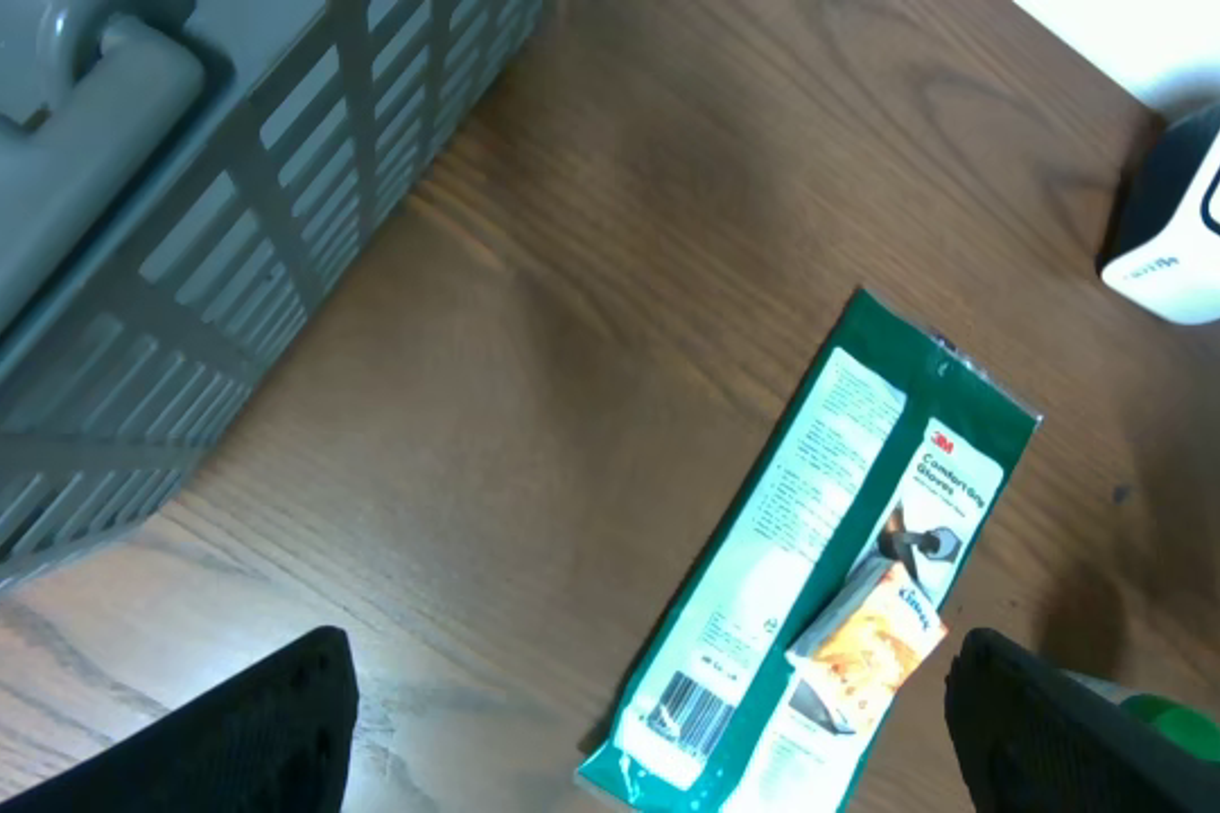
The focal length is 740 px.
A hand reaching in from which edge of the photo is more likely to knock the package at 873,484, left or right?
Right

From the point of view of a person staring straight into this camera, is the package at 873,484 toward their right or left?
Left

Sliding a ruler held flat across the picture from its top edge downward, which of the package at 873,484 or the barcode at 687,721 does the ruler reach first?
The package

